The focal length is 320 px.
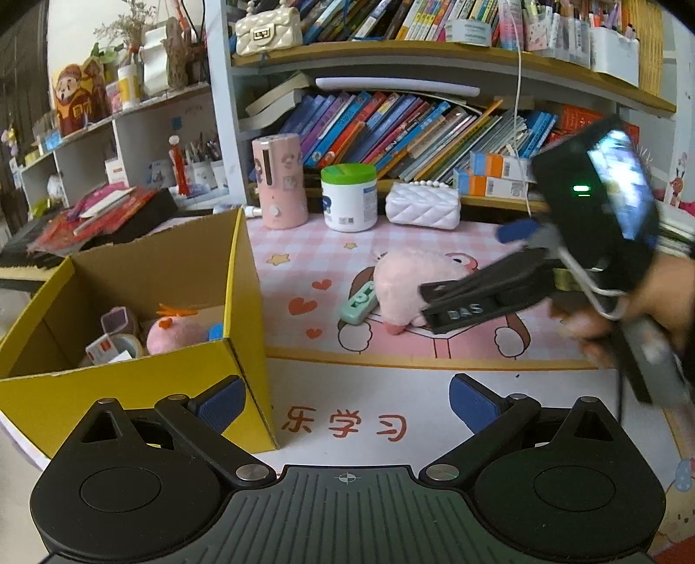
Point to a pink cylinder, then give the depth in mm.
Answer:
(280,182), 514 mm

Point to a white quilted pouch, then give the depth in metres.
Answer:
(424,206), 0.503 metres

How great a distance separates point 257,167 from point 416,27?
0.411 metres

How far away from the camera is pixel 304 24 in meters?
0.451

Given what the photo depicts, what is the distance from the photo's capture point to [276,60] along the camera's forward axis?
1.664 ft

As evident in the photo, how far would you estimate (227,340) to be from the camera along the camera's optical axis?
159 mm

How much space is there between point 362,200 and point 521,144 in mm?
364

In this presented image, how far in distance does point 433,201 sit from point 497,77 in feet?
1.154

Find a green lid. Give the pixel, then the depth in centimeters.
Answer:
(349,173), 49.3 centimeters

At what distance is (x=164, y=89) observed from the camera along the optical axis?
1.530ft

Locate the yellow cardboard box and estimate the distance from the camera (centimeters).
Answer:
(130, 399), 16.1 centimeters

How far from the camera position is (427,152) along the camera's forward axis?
59.7cm

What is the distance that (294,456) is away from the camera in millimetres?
224

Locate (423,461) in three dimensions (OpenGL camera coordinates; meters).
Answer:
(0.055, -0.121, -0.215)

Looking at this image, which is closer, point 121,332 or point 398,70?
point 121,332

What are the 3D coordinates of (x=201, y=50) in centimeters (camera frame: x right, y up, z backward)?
(-34.9, 58.7, -53.4)

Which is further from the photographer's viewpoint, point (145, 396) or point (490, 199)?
point (490, 199)

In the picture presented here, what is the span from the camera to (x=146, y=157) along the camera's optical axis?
76.5 centimetres

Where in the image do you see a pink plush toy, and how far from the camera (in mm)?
(404, 282), 306 mm

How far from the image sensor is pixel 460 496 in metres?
0.051

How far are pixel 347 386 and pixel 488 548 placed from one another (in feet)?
0.808

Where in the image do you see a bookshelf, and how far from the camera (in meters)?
(435, 126), 0.558 meters

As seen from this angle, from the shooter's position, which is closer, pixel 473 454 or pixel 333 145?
pixel 473 454
